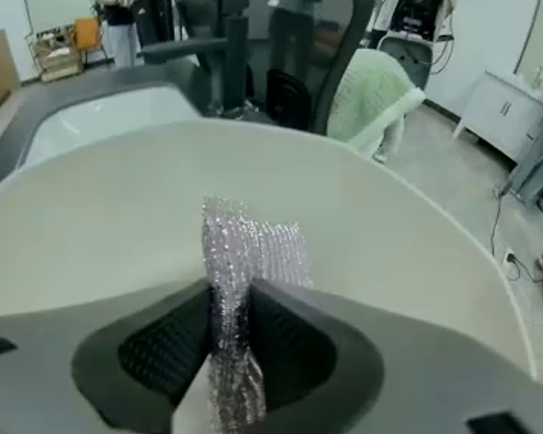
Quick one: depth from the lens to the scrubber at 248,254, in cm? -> 10.8 cm
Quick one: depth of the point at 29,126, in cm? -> 27.7 cm
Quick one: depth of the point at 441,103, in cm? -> 229.5 cm
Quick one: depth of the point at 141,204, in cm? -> 15.7 cm
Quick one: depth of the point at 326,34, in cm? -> 38.1 cm
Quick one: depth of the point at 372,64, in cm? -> 59.5 cm
